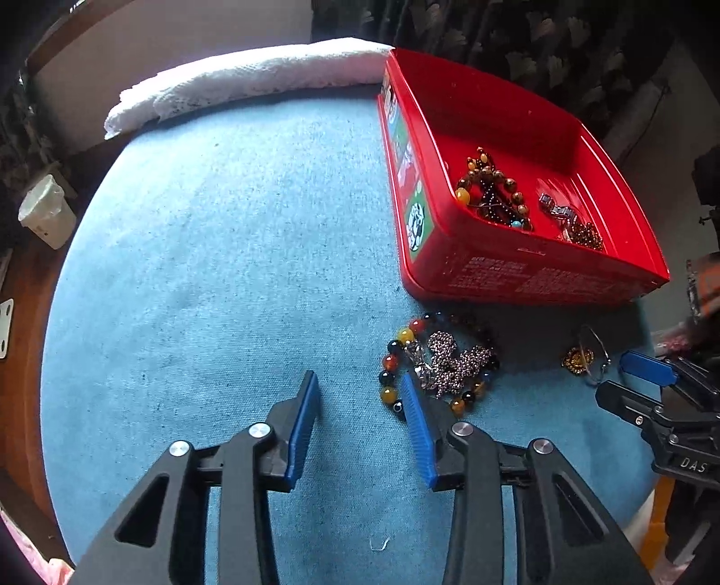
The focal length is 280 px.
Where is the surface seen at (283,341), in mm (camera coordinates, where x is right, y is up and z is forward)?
(-37, -17, 130)

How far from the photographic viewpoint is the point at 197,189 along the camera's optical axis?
0.16m

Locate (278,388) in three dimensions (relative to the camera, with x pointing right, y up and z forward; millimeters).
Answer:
(-38, -39, 122)

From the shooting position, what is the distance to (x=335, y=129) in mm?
199

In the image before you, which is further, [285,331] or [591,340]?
[591,340]

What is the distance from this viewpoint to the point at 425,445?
0.229ft

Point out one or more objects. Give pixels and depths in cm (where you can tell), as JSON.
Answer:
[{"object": "blue bench", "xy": [225, 252], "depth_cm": 14.4}, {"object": "beaded bracelet", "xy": [438, 359]}]

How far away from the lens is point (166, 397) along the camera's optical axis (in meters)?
0.11

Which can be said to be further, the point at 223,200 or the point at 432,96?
the point at 432,96

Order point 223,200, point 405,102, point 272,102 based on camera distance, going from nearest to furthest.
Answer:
point 405,102 → point 223,200 → point 272,102

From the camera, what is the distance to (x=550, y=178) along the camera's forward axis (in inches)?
9.09

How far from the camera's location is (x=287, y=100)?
21.4cm

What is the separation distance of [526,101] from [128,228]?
0.40 meters

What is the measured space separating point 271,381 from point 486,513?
0.11m

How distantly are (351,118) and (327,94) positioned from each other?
2.36 inches

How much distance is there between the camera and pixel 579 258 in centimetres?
10.2

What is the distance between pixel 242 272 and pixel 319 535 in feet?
0.47

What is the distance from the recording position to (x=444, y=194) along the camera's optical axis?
95mm
